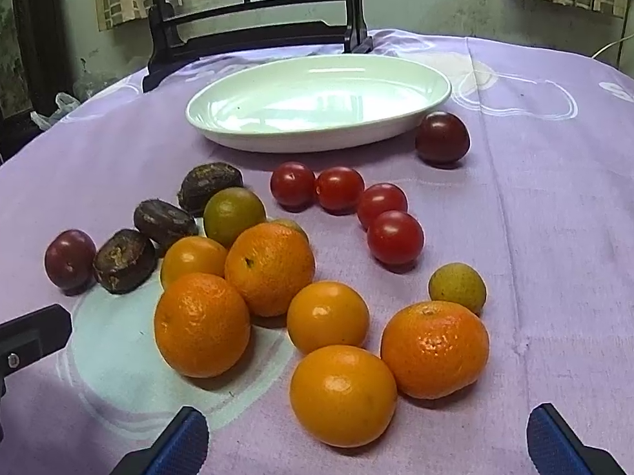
<question>How much is the width of the small orange fruit seen at column 340, row 388?
Options: 8.2 centimeters | 17.7 centimeters | 38.0 centimeters | 3.8 centimeters</question>
<answer>3.8 centimeters</answer>
<question>Okay, the small orange fruit seen at column 340, row 388 versus the white plate seen at column 311, row 103: which one's closer to the camera?
Options: the small orange fruit | the white plate</question>
<answer>the small orange fruit</answer>
<question>Between the small orange fruit seen at column 340, row 388 and the white plate seen at column 311, row 103, what's the distance?
Options: 58.0 centimeters | 98.9 centimeters | 34.0 centimeters</question>
<answer>34.0 centimeters</answer>
